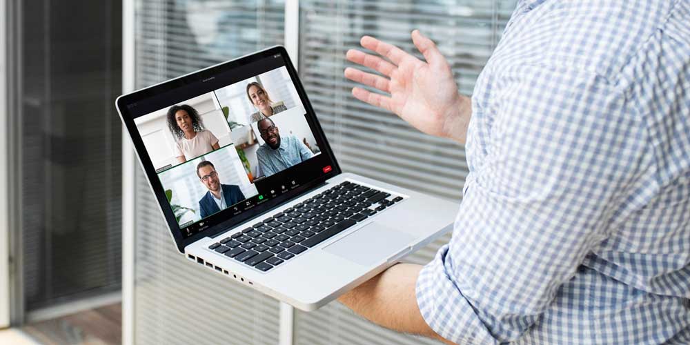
From this photo, how wide is the laptop at (270, 184)? (in m) No need to be exact. Tell me briefly. -> I'd estimate 0.3 meters.
Distance of the laptop at (270, 184) from the lens? (in m) No need to be exact. Tell me briefly. -> The depth is 1.5 meters.
